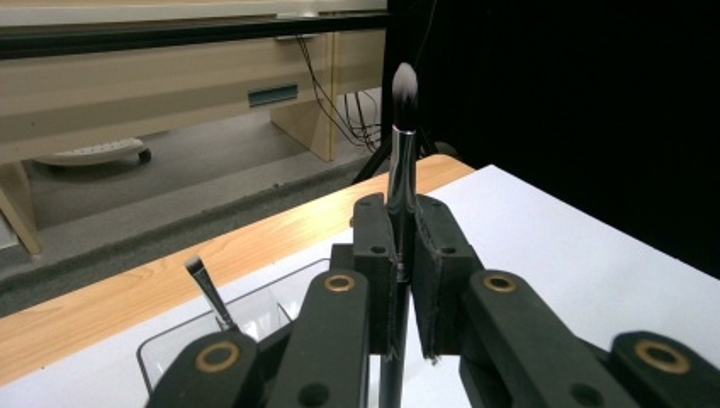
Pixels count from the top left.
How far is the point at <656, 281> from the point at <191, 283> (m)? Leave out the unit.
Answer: 0.514
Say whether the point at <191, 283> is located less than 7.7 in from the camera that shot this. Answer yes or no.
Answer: no
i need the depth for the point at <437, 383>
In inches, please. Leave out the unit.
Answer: 11.8
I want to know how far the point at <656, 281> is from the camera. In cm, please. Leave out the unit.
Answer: 41.3
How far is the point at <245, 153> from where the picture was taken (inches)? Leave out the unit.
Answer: 71.6
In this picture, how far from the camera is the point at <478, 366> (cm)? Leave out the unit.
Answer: 7.3
